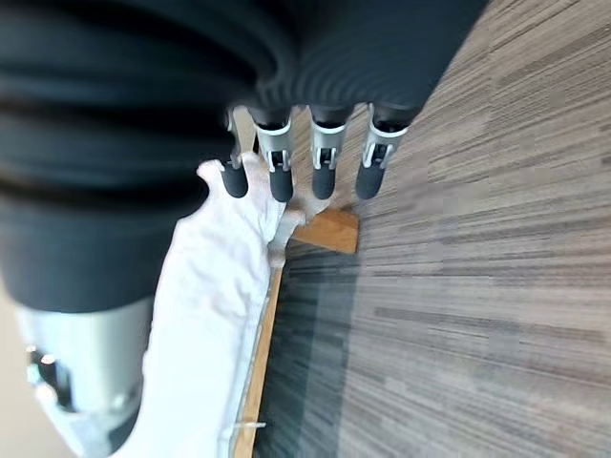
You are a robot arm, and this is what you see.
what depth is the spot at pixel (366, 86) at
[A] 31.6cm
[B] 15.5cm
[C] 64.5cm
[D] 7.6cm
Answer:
D
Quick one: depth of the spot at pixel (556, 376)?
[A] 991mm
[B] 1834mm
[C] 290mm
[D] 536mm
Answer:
D
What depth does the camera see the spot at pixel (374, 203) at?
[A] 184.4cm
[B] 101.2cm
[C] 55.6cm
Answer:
B
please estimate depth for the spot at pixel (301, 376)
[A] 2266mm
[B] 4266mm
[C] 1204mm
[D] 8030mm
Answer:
C
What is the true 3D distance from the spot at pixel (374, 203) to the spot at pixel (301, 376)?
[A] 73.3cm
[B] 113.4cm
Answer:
A
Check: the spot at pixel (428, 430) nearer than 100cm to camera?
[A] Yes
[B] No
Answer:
A
